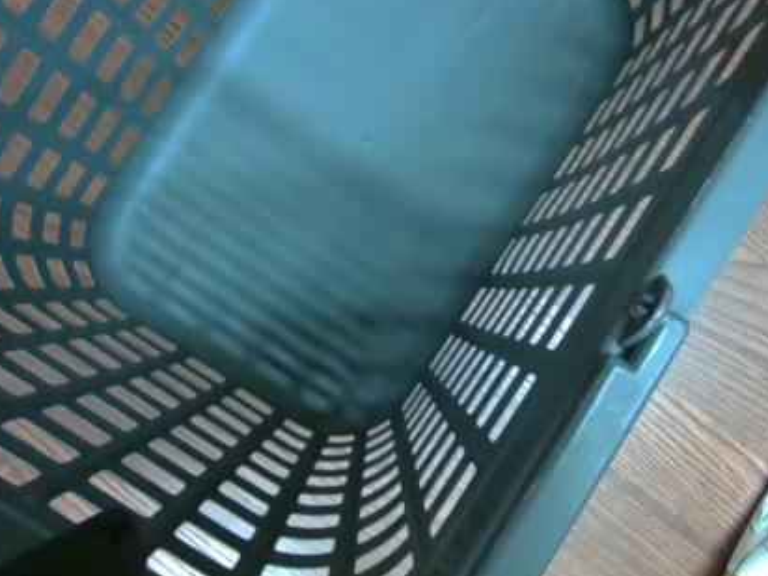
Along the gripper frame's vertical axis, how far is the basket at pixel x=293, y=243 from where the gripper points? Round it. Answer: Down by 6 cm.
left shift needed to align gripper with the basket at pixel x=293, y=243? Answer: Yes.
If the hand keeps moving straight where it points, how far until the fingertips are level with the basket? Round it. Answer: 33 cm.
